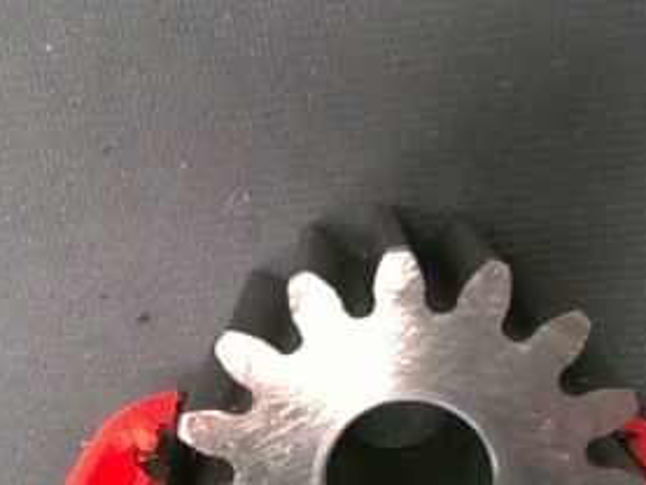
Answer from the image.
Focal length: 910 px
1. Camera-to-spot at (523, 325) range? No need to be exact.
79 millimetres.
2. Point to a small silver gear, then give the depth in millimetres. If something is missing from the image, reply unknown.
(411, 481), 89 millimetres
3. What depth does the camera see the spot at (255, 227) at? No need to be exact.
100 millimetres.
